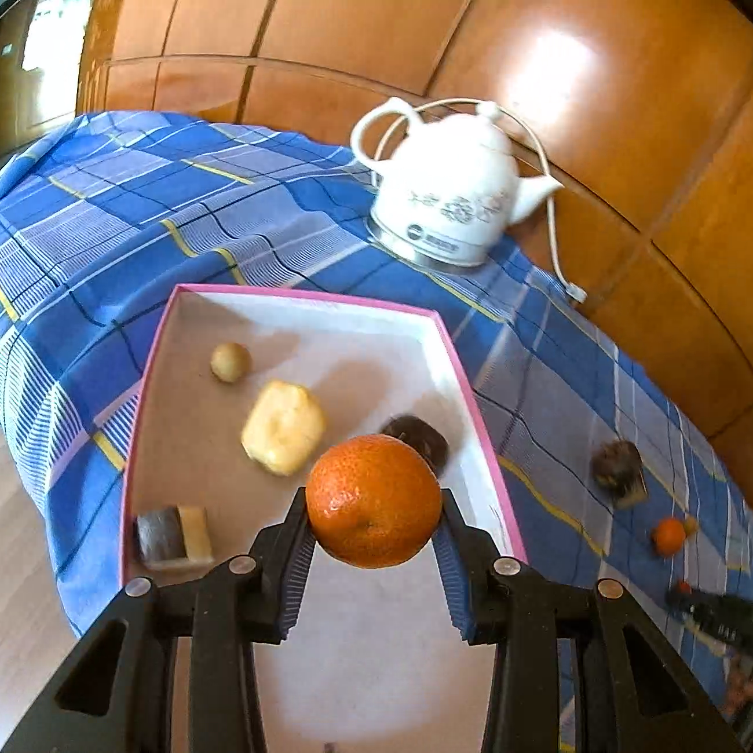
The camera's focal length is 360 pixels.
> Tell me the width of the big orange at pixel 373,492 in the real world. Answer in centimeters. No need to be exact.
approximately 4 centimeters
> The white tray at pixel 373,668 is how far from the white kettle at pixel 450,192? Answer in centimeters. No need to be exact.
approximately 37 centimeters
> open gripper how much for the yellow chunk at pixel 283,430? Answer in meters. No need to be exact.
approximately 0.04 meters
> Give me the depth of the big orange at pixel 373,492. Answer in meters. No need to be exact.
approximately 0.09 meters
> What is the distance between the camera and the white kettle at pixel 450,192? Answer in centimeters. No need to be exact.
approximately 29 centimeters
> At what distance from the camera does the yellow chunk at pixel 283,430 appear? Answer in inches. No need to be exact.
approximately 7 inches
